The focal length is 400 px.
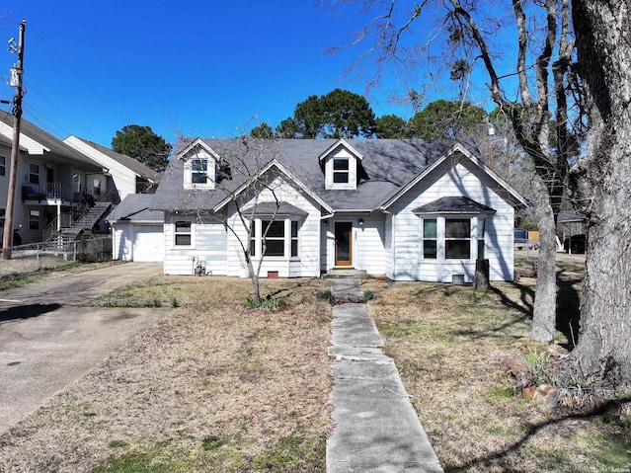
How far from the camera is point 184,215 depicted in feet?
53.6

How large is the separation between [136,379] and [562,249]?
4057 cm

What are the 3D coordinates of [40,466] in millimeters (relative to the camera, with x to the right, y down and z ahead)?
(-2354, 1973, 3435)

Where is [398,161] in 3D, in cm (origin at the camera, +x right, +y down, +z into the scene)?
(381, -344, 1838)

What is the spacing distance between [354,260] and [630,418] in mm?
12456

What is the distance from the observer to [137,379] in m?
5.52

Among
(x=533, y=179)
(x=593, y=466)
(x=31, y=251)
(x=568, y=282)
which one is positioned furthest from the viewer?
(x=31, y=251)

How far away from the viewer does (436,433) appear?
4.01 meters

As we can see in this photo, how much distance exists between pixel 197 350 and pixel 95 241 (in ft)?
61.7

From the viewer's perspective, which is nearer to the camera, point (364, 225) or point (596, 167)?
point (596, 167)

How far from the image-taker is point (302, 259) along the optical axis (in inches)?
615

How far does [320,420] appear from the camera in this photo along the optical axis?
4.30 m

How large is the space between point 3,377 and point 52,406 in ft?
5.17

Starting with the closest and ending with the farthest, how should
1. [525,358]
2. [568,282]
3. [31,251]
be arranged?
[525,358], [568,282], [31,251]

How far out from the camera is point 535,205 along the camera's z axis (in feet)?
23.2

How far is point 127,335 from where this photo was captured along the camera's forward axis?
25.8 ft

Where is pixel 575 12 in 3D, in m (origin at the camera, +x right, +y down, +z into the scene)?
(3.11, -2.68, 4.80)

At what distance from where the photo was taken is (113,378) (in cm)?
556

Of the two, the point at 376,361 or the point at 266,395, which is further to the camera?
the point at 376,361

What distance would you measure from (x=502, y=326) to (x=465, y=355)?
2.51m

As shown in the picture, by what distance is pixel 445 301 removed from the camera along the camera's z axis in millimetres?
11278

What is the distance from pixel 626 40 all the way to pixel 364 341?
18.5ft

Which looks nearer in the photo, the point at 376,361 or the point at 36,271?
the point at 376,361
